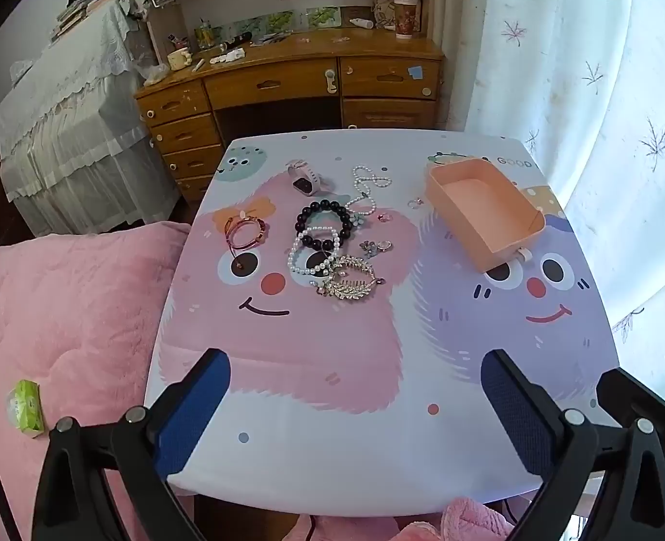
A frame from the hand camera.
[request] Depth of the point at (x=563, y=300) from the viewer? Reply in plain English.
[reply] 32.9 cm, roughly.
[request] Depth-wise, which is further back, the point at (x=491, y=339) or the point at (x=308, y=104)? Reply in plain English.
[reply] Farther: the point at (x=308, y=104)
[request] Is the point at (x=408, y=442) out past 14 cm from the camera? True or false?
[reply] true
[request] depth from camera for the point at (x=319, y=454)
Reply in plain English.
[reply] 27.3 cm from the camera.
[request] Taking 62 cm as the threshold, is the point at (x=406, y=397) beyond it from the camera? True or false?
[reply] false
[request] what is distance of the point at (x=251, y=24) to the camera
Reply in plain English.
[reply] It's 103.6 cm away.
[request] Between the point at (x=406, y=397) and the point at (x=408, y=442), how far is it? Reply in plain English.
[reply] Somewhere around 5.1 cm.
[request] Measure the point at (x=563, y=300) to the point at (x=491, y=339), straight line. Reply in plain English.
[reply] 14.1 cm or so.
